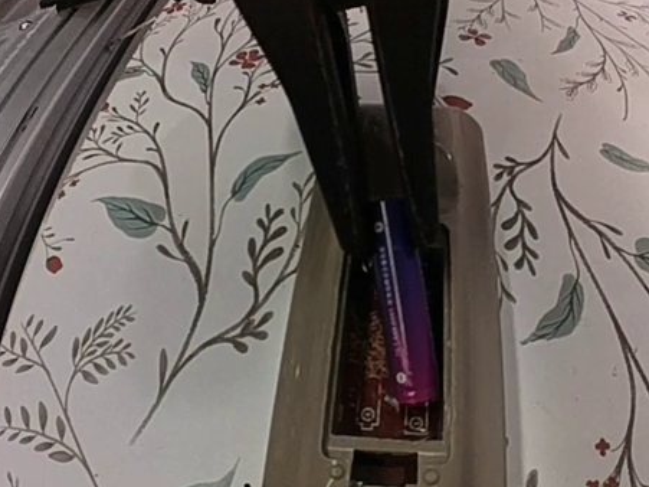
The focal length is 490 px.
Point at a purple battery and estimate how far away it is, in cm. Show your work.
Position in the image: (397, 268)
Endpoints: (387, 200), (419, 404)
Size in the image = sqrt((419 - 387)^2 + (404 - 200)^2) = 206 px
Physical size ≈ 4.3 cm
Depth = focal length * physical size / size in the image = 490 * 4.3 / 206 = 10.2 cm
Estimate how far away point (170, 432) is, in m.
0.110
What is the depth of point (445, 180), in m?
0.127
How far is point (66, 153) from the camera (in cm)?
17.3
